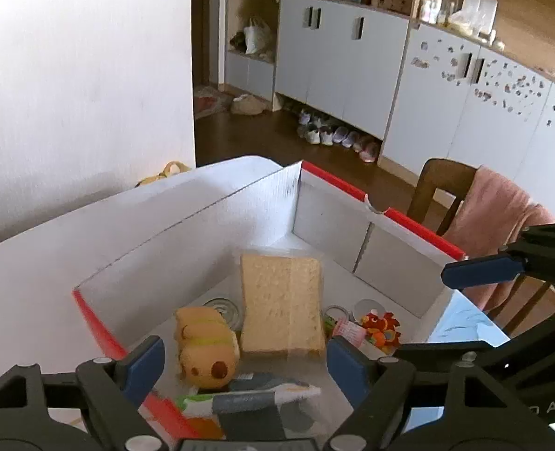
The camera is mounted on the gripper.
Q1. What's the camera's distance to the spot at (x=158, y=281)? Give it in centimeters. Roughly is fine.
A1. approximately 29 cm

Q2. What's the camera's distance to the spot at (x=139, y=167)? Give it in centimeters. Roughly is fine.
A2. approximately 123 cm

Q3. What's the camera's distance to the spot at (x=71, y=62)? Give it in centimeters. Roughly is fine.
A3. approximately 83 cm

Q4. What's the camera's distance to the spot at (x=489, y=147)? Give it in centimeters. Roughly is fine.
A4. approximately 154 cm

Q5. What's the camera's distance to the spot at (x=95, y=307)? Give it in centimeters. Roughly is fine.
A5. approximately 24 cm

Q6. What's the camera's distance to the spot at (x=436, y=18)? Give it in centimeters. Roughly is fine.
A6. approximately 154 cm

